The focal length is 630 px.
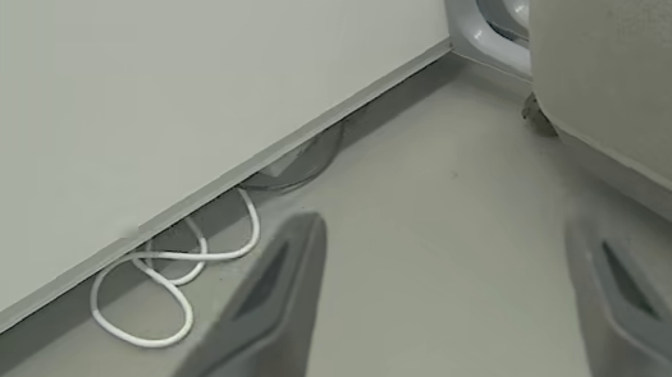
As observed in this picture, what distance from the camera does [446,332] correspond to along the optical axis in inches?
23.00

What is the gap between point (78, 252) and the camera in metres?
0.679

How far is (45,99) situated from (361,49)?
0.327 metres

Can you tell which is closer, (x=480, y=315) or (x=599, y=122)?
(x=599, y=122)

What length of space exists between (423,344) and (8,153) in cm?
40.2

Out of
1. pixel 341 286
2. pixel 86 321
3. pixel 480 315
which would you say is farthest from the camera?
pixel 86 321

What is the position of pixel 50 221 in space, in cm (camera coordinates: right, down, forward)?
(-26.3, 3.2, 65.0)

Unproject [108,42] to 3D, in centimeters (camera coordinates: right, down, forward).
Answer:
(-19.6, -12.9, 59.9)

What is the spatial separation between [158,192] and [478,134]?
37.4 centimetres

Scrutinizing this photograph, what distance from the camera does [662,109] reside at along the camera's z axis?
16.97 inches

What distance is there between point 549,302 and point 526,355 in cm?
6.1

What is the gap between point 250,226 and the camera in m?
0.770

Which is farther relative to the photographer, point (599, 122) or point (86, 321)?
point (86, 321)

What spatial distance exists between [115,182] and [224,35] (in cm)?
18.0

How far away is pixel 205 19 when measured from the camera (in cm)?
63.4

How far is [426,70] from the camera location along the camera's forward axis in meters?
0.903

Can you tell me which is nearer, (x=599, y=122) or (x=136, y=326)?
(x=599, y=122)

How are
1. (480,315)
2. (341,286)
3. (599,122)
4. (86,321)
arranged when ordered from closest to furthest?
(599,122)
(480,315)
(341,286)
(86,321)

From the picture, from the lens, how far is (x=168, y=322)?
70.2 cm

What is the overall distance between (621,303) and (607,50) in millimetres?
428

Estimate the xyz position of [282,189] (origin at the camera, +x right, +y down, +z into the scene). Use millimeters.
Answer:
(-62, 2, 805)

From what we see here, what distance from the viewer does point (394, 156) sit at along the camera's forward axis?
0.792 m

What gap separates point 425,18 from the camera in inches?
30.42
